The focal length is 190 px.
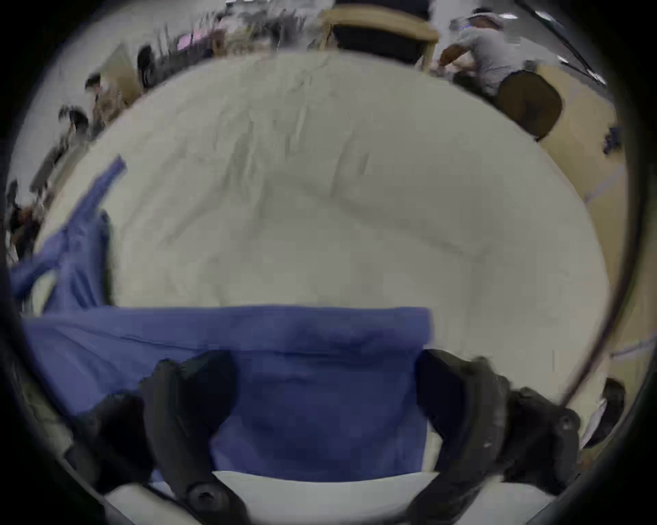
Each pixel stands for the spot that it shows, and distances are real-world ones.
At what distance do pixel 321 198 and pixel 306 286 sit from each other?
0.060 metres

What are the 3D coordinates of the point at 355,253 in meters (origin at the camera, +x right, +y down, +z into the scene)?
(0.016, -0.005, 0.112)

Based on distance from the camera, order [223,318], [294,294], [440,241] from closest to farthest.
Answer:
[223,318] → [294,294] → [440,241]

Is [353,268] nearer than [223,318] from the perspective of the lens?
No

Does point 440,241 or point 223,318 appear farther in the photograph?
point 440,241

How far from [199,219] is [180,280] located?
43mm

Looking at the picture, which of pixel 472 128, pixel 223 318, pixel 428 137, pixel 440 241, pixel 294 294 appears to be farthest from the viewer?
pixel 472 128

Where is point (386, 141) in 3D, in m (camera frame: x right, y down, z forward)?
(0.055, -0.115, 0.156)

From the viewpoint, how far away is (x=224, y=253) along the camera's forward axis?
10.6cm

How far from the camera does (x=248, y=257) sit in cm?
10.6

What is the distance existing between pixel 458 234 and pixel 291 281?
0.124 metres

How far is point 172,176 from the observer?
0.411 ft

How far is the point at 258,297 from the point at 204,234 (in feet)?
0.194

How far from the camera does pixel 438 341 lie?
0.084m

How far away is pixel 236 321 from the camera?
0.074 meters

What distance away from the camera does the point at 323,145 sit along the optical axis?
145 millimetres

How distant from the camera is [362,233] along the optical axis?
0.117 meters

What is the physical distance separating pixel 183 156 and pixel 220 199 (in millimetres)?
88

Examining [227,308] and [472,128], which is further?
[472,128]

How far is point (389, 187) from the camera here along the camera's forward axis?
0.133m

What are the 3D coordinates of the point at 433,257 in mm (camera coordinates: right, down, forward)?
(69, -4, 116)

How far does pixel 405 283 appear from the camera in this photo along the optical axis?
0.109 meters

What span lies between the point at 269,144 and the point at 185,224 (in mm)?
96
